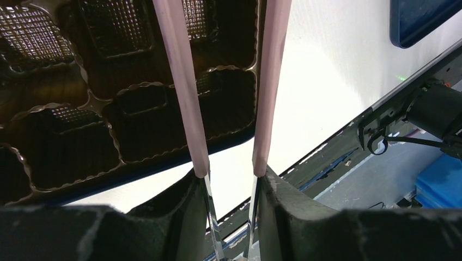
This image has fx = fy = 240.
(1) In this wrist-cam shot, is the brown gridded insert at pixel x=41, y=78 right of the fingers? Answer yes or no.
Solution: No.
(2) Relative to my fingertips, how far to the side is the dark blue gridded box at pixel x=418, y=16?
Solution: Right by 19.7 centimetres.
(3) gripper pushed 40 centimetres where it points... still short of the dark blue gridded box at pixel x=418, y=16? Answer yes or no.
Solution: No.
